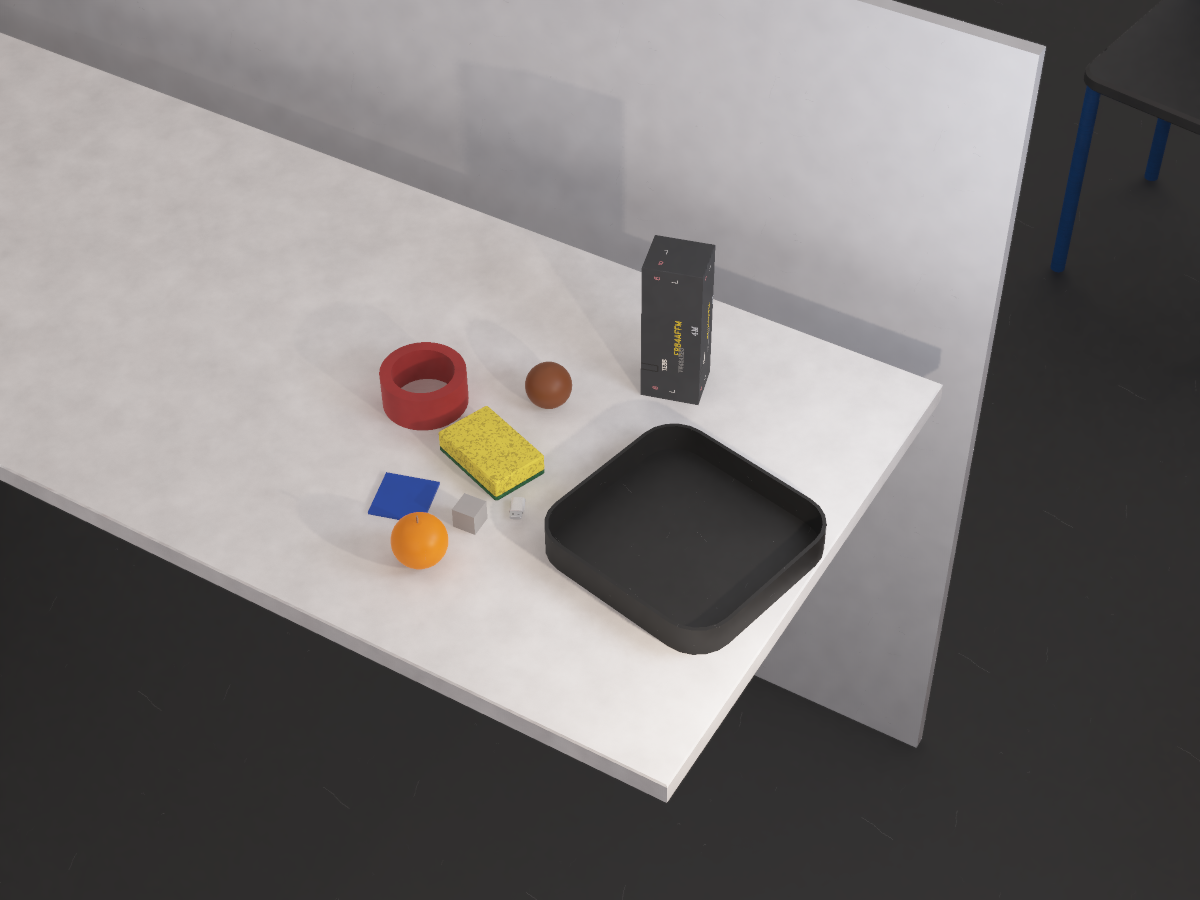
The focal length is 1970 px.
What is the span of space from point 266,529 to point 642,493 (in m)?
0.430

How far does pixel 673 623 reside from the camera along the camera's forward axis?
2072 millimetres

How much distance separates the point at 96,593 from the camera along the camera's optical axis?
331.9 cm

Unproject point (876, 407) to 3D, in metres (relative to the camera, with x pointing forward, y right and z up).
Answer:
(2.359, 0.332, 0.051)

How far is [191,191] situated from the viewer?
2668mm

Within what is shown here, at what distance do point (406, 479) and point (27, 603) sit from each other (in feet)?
4.223

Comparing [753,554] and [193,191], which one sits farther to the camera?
[193,191]

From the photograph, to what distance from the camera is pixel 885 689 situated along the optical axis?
302.9 centimetres

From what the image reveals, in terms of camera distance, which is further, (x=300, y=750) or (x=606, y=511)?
(x=300, y=750)

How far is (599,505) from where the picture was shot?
2245 millimetres

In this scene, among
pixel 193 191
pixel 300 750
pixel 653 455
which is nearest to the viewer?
pixel 653 455

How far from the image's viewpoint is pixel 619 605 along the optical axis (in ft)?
6.978

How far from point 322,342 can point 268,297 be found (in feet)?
0.381

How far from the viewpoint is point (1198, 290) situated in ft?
12.628

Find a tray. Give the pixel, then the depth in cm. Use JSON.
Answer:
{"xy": [685, 537], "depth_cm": 220.9}

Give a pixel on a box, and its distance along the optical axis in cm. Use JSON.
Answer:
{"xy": [676, 319], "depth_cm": 227.6}

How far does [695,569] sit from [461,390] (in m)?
0.372

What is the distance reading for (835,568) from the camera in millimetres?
2910

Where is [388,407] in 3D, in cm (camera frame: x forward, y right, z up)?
(233.8, -25.2, 5.1)
